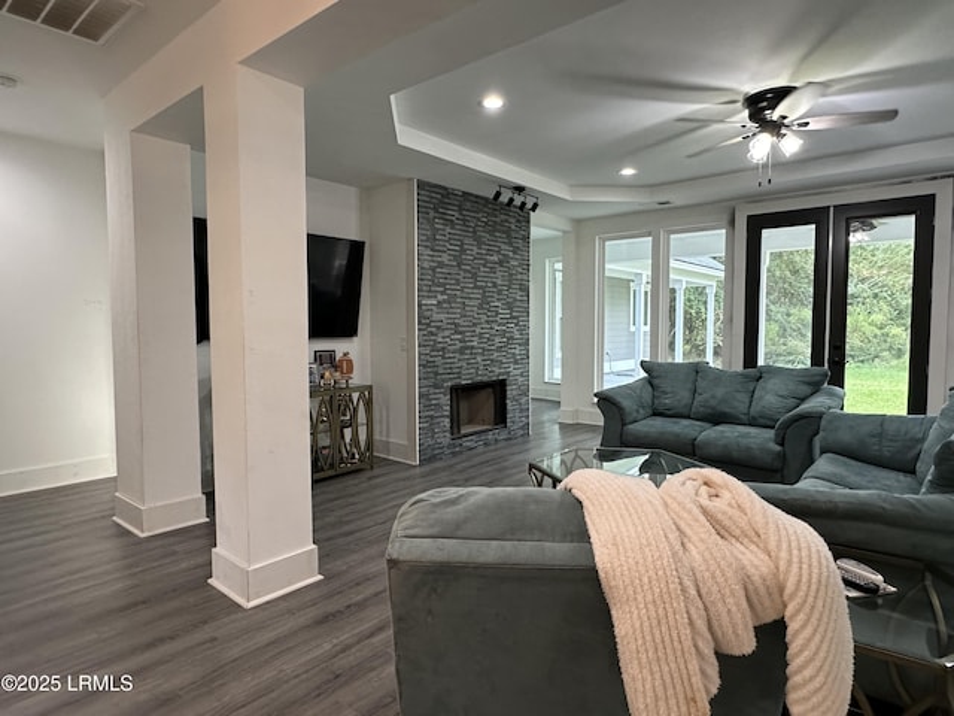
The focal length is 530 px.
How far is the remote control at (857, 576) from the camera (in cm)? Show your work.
Edges: (835, 564), (885, 583)
Real span across the line of sight ~ 14.6 cm
Span in the image = sqrt((885 - 835)**2 + (583 - 564)**2) = 53 px
Depth = focal length * real span / span in the image = 530 * 14.6 / 53 = 146.0 cm
